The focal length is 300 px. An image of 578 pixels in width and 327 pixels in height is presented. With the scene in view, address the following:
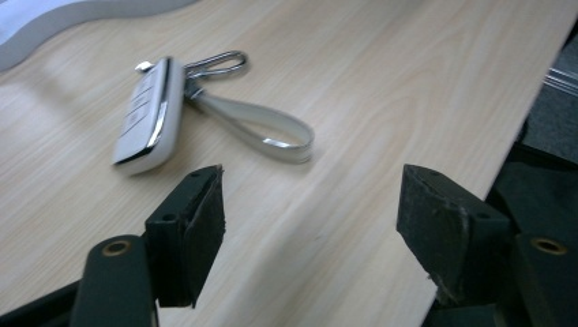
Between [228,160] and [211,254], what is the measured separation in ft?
0.294

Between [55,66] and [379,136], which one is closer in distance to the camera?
[379,136]

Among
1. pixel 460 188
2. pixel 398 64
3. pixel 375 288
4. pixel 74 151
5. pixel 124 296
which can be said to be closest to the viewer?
pixel 124 296

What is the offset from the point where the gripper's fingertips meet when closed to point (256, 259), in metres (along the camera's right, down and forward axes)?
(-0.026, 0.040, 0.031)

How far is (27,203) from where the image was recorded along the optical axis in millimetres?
159

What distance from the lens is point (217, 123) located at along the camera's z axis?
0.602 ft

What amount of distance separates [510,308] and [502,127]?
0.153 m

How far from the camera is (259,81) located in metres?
0.200

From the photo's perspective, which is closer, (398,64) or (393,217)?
(393,217)

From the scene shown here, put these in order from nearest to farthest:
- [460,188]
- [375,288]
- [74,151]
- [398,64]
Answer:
[460,188]
[375,288]
[74,151]
[398,64]

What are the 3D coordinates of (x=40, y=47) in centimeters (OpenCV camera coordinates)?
(-18.5, -8.7, 21.9)

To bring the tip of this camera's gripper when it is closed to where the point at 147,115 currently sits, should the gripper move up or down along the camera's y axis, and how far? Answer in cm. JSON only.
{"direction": "up", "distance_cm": 3.2}

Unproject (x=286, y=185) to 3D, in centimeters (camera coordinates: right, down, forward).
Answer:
(0.0, 1.3, 16.2)

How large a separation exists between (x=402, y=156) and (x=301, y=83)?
8.0 cm

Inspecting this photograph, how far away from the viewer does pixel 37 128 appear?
0.602 ft

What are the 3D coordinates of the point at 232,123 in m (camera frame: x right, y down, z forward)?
(-0.031, -0.022, 0.167)

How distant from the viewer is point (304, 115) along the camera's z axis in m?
0.185

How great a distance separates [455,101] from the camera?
18.9cm

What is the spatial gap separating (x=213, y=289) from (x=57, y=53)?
0.209 m

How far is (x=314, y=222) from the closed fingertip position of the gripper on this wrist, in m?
0.046

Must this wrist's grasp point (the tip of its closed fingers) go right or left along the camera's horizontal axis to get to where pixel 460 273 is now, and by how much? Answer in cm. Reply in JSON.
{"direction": "right", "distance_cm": 3.0}

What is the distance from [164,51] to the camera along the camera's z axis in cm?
21.5

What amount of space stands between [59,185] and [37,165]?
22mm

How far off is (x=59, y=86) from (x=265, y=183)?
162 millimetres

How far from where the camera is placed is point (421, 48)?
8.39 inches

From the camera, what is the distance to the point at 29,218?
0.507 feet

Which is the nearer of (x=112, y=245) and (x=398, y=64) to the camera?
(x=112, y=245)
